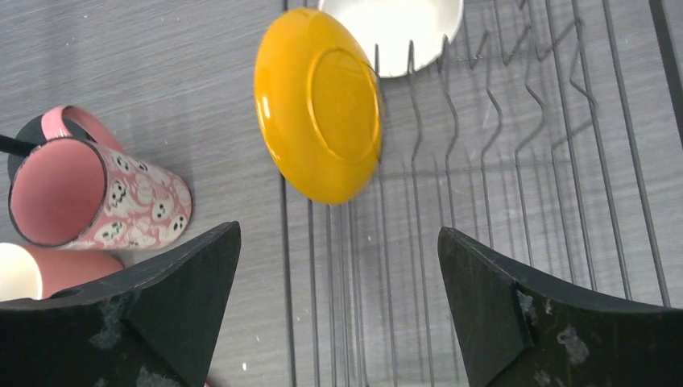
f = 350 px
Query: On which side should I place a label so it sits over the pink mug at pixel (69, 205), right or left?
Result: Left
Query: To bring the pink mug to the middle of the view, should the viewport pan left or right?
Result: Left
